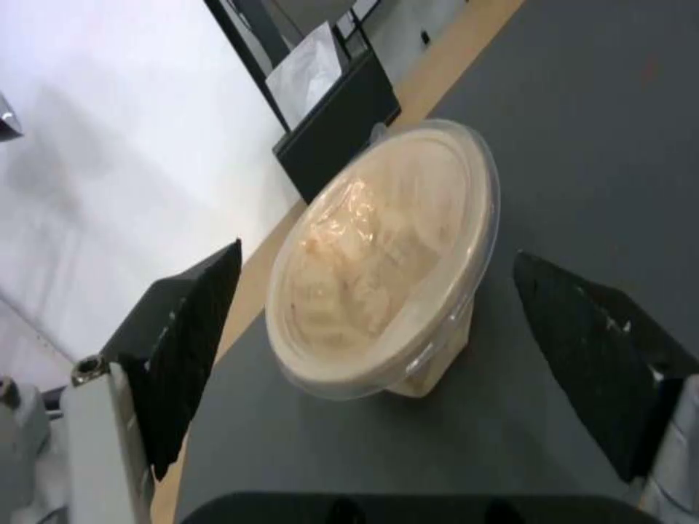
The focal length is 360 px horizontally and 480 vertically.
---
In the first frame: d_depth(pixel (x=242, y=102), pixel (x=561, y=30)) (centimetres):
30.6
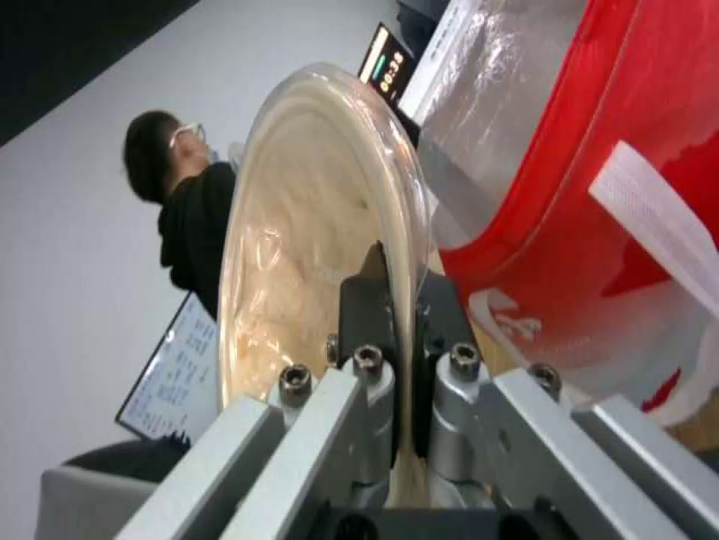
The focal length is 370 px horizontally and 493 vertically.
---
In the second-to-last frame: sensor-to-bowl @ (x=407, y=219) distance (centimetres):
26.0
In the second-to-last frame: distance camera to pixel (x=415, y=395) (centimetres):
20.0
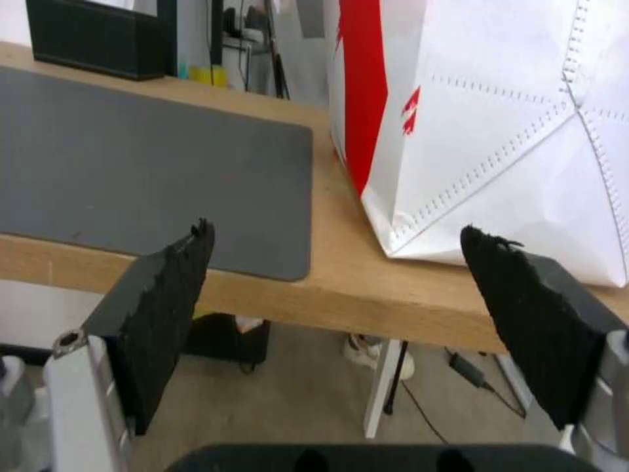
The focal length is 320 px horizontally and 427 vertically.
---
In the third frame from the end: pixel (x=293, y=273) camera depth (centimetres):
27.0
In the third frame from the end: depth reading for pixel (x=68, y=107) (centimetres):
59.3
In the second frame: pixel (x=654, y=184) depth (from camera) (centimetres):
18.7
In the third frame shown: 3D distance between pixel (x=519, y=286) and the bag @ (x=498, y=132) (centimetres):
13.6
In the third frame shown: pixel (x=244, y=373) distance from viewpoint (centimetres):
115.6
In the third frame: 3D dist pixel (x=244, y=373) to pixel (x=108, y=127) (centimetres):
92.9
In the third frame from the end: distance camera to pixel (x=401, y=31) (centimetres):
278.4
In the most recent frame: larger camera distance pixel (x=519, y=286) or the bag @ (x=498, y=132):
bag @ (x=498, y=132)
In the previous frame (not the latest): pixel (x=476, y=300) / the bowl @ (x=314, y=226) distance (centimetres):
14.9
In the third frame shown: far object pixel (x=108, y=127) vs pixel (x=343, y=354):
pixel (x=343, y=354)
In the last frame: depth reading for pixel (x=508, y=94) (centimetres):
20.0
